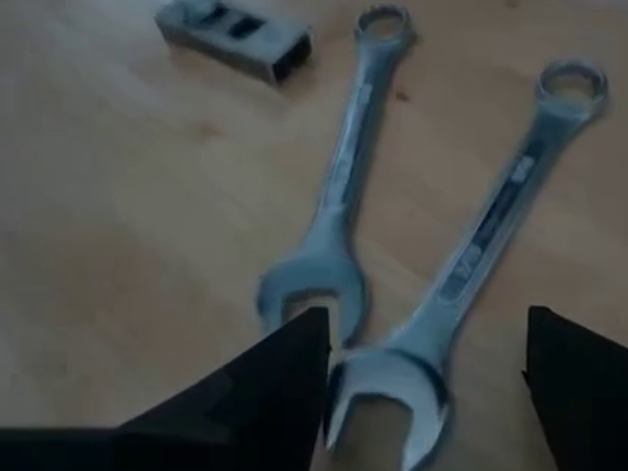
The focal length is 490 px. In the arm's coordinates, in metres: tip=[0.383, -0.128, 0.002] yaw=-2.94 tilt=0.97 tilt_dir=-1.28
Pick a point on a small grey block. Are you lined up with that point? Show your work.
Small grey block: at (231, 32)
Going straight down, the gripper lands at: (430, 345)
Error right in the image ≈ -0.070 m
Error up in the image ≈ 0.127 m
Image right, in the arm's axes = (cos(yaw), sin(yaw)) = (cos(-2.94), sin(-2.94)) = (-0.980, -0.200)
Image up, in the arm's axes = (-sin(yaw), cos(yaw)) = (0.200, -0.980)
Move = error right * image right + error up * image up = -0.070 * (-0.980, -0.200) + 0.127 * (0.200, -0.980) = (0.094, -0.110) m
New position = tip + move = (0.383, -0.128) + (0.094, -0.110) = (0.477, -0.238) m
Length of the move = sqrt(0.094^2 + (-0.110)^2) = 0.145 m
Lined up (within 0.02 m)? 0.145 >= 0.02, so no
